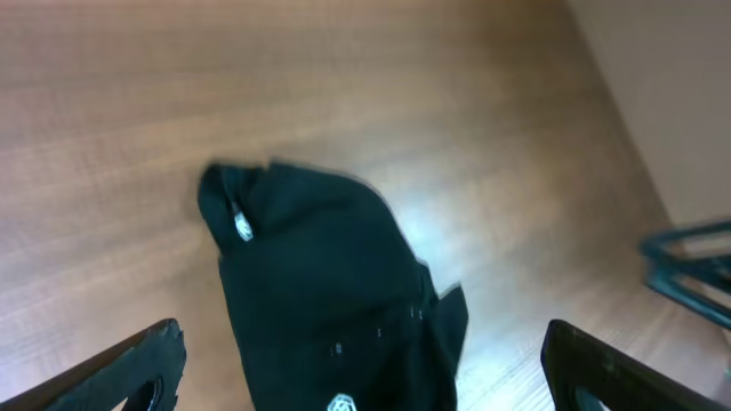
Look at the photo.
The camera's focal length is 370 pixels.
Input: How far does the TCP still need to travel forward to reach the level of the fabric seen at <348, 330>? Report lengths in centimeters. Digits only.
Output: 14
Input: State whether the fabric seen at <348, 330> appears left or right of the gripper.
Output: left
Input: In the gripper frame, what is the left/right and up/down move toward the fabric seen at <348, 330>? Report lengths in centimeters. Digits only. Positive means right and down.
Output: (-1, 14)
